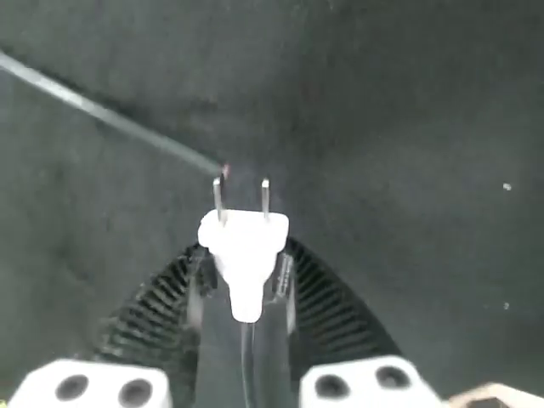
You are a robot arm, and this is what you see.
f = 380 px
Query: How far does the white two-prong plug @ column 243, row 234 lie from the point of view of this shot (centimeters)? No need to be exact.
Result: ~12 cm
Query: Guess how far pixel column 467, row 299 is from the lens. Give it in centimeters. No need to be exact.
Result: ~17 cm
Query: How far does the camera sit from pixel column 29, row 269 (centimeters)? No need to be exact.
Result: ~19 cm
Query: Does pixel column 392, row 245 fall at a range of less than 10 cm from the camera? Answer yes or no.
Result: No
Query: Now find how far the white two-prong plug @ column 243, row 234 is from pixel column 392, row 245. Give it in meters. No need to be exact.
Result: ~0.08 m
